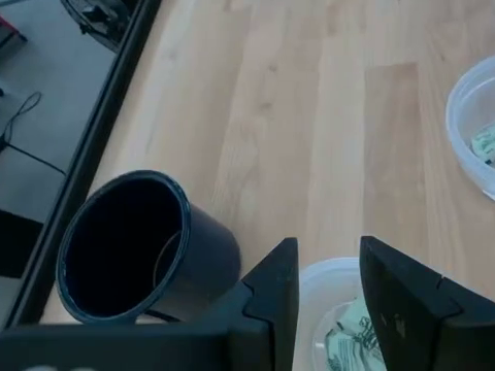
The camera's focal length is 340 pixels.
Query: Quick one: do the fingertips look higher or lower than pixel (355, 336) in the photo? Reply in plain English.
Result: The fingertips are higher in the photo.
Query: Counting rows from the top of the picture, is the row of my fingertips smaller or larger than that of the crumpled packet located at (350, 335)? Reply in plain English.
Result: The row number is smaller for the fingertips.
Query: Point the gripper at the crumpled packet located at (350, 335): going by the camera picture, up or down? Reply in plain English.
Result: To point straight at the crumpled packet located at (350, 335), the robot's hand shifts in its camera picture down.
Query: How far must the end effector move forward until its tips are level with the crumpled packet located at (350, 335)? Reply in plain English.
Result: The gripper's remaining advance to be level with the crumpled packet located at (350, 335) is 7.7 centimetres.
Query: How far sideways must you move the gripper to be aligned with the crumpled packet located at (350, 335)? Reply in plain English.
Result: The off-center distance of the crumpled packet located at (350, 335) from the gripper centerline is 2.5 centimetres to the right.
